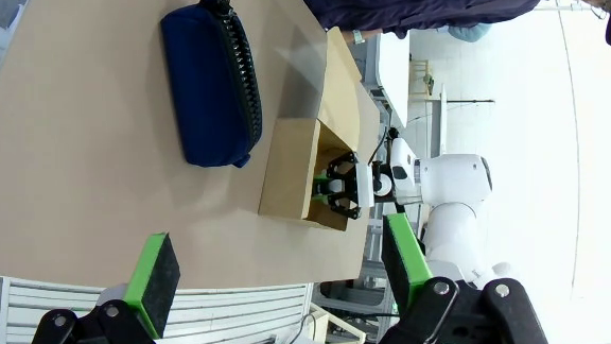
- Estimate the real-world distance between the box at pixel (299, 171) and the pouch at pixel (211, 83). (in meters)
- Around 0.266m, point to point.
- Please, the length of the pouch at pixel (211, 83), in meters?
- It's about 0.205m long.
